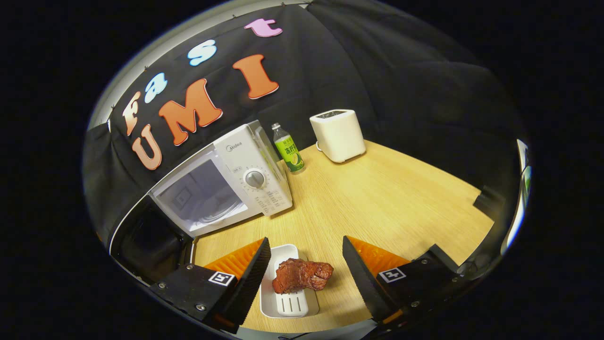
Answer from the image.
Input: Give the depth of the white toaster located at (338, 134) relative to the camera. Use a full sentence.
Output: The white toaster located at (338, 134) appears at a camera distance of 0.417 metres.
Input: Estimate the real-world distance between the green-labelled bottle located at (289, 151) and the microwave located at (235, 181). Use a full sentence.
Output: Going straight from the green-labelled bottle located at (289, 151) to the microwave located at (235, 181) covers 0.227 metres.
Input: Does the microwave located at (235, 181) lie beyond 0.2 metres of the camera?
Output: Yes
